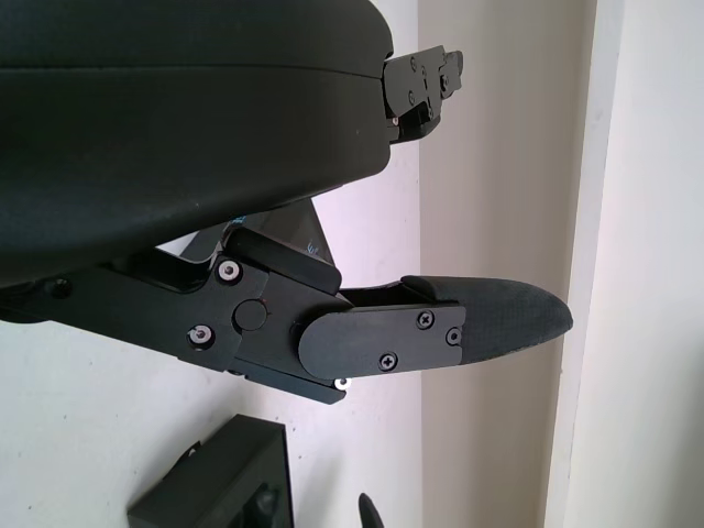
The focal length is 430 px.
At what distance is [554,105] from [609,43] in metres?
0.076

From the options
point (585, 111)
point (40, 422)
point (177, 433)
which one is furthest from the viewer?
point (585, 111)

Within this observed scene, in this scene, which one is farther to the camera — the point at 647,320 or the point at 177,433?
the point at 647,320

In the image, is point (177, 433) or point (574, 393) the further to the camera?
point (574, 393)

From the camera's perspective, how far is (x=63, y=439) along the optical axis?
16.7 centimetres

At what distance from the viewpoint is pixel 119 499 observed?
19.1 cm

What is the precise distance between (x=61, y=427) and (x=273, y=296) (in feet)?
0.464

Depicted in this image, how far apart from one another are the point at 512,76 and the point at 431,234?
0.703 feet

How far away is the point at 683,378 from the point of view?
0.527 m

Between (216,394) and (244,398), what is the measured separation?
0.029 m

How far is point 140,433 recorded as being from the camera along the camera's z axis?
0.199 metres

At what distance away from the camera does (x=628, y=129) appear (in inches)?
18.15

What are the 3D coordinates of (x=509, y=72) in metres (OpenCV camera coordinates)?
(0.182, -0.215, 0.491)

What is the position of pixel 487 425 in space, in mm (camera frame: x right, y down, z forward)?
(201, 243, 632)

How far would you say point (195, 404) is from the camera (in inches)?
9.10

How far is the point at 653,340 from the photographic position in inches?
20.54

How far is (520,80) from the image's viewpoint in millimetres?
488
